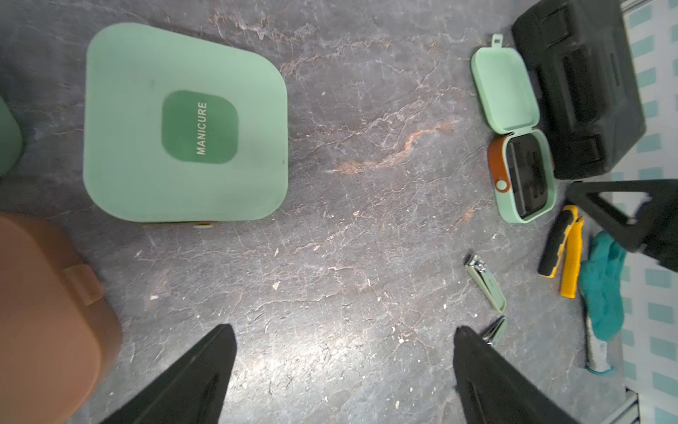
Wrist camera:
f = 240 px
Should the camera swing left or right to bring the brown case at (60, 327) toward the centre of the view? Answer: left
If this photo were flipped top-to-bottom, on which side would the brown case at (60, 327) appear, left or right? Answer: left
